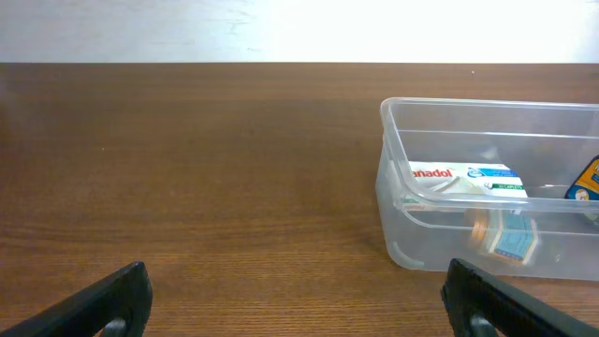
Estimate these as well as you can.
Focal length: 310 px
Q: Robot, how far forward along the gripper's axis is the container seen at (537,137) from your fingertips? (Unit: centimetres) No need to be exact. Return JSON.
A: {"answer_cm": 22}
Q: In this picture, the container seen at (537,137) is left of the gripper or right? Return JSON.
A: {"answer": "right"}
